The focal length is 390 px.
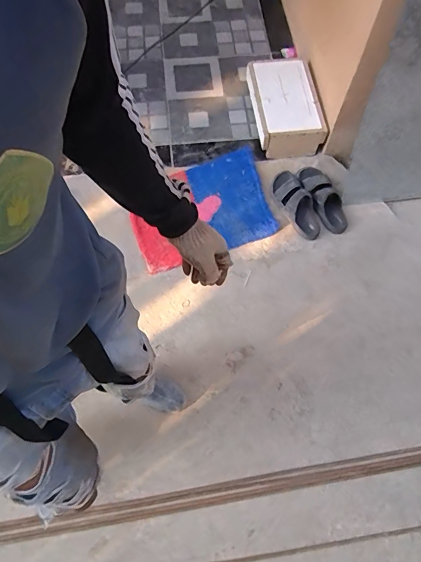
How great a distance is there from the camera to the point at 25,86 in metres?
0.202

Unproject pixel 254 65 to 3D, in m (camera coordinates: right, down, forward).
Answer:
(0.214, -1.050, 1.966)

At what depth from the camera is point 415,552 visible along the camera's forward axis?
1.233m

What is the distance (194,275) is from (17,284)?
424mm

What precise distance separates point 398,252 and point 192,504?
1426 millimetres

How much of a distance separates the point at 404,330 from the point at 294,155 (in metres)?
0.941

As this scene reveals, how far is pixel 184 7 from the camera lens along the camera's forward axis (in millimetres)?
2369

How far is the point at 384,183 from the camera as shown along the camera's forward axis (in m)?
1.856

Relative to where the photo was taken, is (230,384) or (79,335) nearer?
(79,335)

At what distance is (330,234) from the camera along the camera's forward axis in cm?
180.6

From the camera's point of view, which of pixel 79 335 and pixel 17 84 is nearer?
pixel 17 84

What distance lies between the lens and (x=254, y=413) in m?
1.397

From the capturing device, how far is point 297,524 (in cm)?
124.8

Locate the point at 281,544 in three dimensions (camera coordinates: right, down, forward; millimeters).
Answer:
(228, 851, 1217)

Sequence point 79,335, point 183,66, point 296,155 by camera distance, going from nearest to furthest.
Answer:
point 79,335
point 296,155
point 183,66

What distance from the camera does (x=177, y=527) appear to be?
122.0 centimetres

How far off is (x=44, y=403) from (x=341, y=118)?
5.672ft

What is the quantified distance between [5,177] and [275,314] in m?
1.451

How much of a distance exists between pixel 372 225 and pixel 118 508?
161.9 cm

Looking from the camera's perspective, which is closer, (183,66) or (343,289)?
(343,289)

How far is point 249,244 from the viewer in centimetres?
172.9

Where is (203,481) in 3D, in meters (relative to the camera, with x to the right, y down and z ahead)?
(-0.022, 0.680, 1.281)

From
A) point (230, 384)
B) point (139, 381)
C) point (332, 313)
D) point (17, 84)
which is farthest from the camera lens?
point (332, 313)
